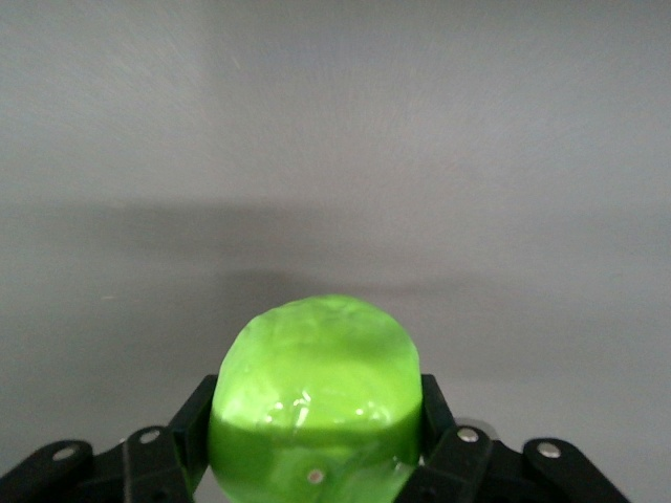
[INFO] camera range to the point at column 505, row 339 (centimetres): 27.6
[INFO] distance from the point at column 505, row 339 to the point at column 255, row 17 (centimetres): 25.3
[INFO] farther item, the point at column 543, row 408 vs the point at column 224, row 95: point at column 543, row 408
